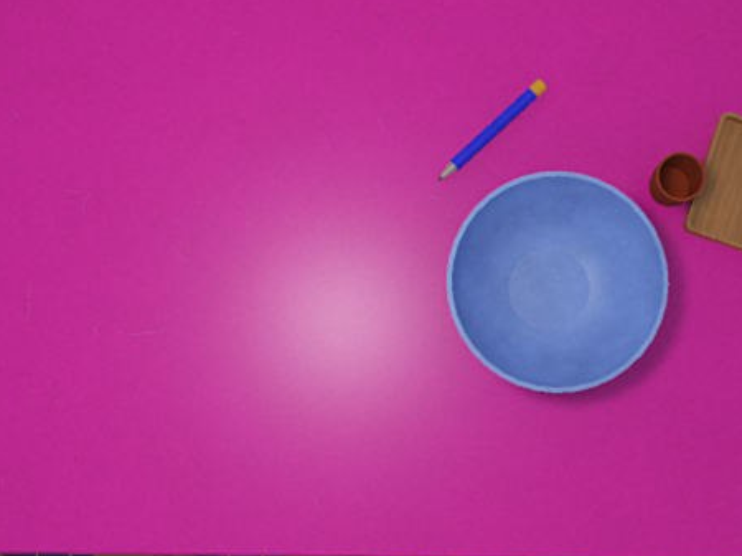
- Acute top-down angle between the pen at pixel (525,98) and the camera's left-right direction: 43 deg
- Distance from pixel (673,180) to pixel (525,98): 11.4cm
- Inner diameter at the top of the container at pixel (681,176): 2.9cm
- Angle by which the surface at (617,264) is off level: 46 deg
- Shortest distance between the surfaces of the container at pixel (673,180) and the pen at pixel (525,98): 9.0cm
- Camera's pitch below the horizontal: 83 deg
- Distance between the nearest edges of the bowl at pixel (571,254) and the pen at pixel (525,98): 4.5cm
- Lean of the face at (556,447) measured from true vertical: 90 deg
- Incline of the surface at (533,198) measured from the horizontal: 62 deg
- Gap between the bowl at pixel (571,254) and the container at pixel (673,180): 2.6cm
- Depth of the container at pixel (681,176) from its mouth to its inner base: 3.3cm
